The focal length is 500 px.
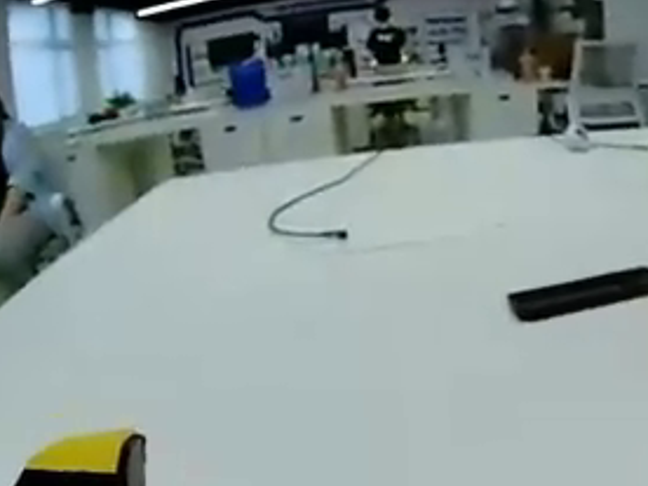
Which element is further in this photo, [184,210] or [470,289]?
[184,210]

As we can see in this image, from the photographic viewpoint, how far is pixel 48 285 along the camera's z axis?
2.127 feet

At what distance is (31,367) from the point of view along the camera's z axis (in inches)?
17.34

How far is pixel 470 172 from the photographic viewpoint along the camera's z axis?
0.869 meters

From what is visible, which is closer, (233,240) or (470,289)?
(470,289)

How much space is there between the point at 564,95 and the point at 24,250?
2.780m

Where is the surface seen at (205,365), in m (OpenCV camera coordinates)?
(-0.107, 0.107, 0.421)

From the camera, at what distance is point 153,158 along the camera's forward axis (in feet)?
10.469

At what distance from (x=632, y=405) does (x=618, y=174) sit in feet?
1.892

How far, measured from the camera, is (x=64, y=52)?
3.729m

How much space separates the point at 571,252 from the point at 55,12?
4613 millimetres

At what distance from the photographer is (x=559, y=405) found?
11.60 inches

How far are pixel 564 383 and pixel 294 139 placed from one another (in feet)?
8.135

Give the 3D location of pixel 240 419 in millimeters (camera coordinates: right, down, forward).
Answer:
(-65, 129, 347)

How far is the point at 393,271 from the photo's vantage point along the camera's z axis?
539 millimetres

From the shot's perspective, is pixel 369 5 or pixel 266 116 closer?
pixel 266 116

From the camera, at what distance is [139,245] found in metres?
0.757

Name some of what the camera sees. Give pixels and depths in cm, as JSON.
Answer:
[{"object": "white worktop", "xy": [355, 416], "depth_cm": 33.1}]
